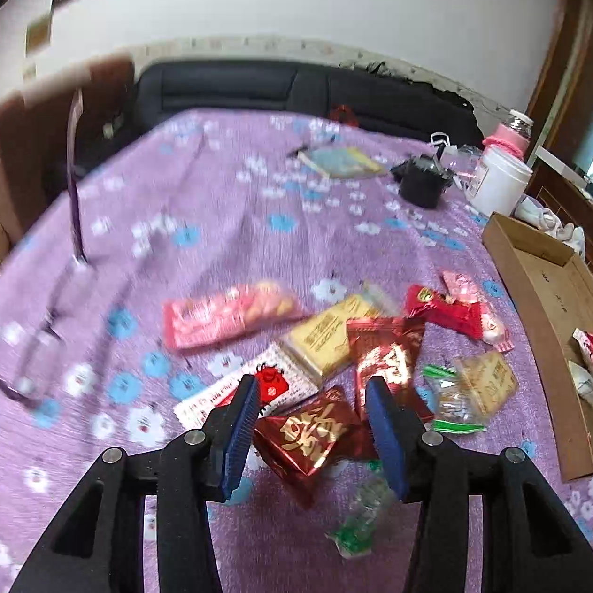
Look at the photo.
[INFO] the pink packet physical width: 3.2 cm
[INFO] the gold character compared to the yellow biscuit pack, nearer: the gold character
[INFO] real distance the gold character @ column 312, row 434 to the pink packet @ column 227, row 319: 8.6 cm
